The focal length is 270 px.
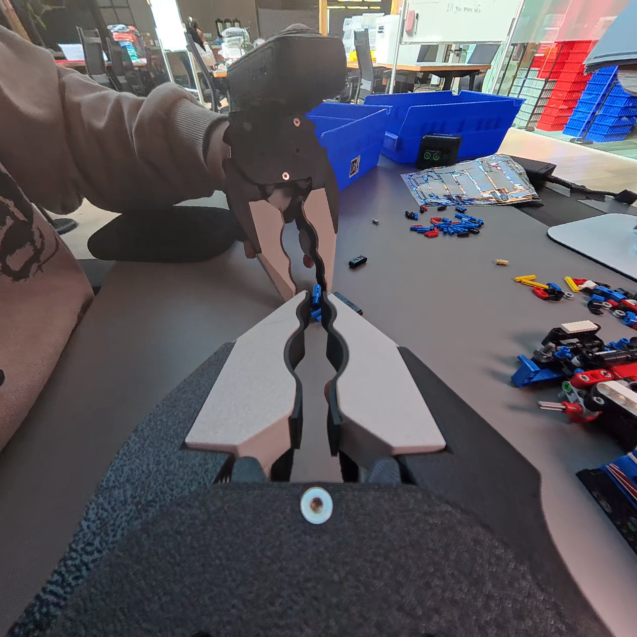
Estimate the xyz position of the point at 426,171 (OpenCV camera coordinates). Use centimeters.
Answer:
(21.4, -29.3, 53.0)

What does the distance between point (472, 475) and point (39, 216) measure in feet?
1.180

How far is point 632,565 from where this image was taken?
0.129m

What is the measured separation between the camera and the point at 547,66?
3.675 meters

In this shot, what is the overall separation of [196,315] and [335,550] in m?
0.251

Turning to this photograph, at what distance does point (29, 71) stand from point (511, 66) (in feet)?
20.713

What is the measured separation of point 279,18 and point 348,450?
23.781ft

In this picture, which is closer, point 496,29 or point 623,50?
point 623,50

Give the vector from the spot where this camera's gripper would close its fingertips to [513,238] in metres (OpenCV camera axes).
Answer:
(0.259, -0.092, 0.202)

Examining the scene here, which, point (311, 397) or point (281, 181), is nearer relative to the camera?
point (311, 397)

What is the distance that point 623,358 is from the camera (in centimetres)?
17.4

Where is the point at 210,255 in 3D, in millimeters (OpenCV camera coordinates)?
(-132, -77, 329)

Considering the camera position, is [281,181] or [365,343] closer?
[365,343]

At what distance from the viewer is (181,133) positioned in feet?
0.840

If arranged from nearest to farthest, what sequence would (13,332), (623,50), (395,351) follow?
(395,351)
(13,332)
(623,50)

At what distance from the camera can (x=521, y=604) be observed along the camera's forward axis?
1.54 inches

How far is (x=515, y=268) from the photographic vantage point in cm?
30.5

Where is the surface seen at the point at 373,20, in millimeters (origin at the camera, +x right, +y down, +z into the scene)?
(780, -4239, 3796)

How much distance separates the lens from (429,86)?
3779 millimetres

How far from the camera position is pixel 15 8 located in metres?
3.705

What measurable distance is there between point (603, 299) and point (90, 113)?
534 millimetres

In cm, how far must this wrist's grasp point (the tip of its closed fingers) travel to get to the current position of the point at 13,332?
22.4

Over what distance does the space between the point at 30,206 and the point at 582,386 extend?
449mm

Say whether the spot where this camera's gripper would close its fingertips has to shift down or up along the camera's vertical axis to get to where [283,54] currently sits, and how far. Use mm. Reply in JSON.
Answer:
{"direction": "up", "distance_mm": 112}

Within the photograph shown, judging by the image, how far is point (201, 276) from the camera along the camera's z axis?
305 mm

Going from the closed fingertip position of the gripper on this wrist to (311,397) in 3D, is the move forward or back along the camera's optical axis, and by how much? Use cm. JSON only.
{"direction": "forward", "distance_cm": 4.3}

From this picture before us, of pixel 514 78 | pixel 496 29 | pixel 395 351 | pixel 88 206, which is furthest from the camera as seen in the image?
pixel 514 78
